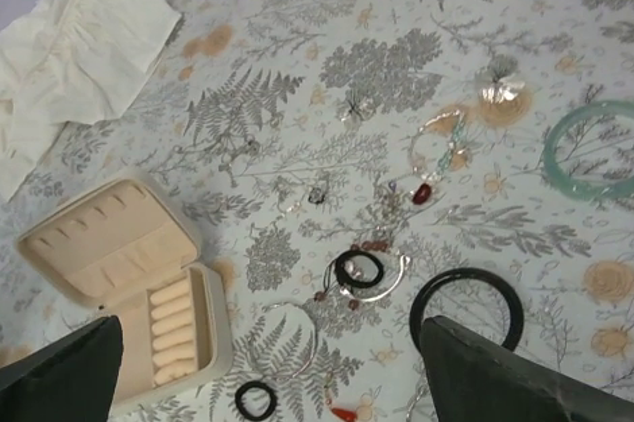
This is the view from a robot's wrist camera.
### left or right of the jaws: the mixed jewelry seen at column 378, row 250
right

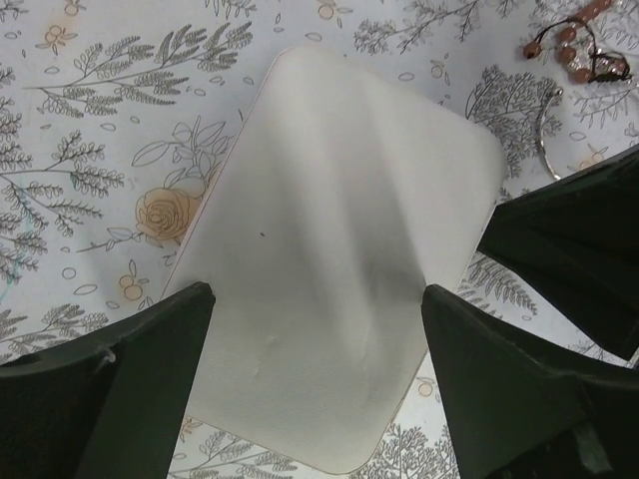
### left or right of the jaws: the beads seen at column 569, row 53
right

